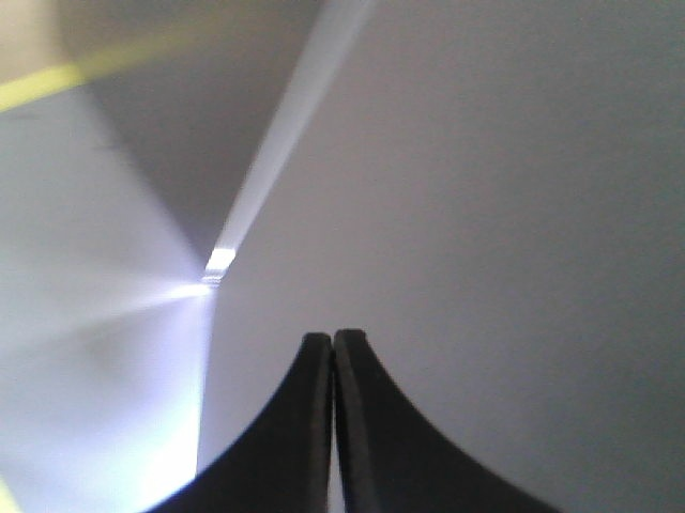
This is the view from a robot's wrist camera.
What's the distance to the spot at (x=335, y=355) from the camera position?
About 10.5 cm
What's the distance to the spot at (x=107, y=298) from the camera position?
About 101.4 cm
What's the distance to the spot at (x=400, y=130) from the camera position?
About 36.6 cm
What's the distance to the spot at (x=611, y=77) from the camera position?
About 21.0 cm
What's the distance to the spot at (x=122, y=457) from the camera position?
About 95.6 cm
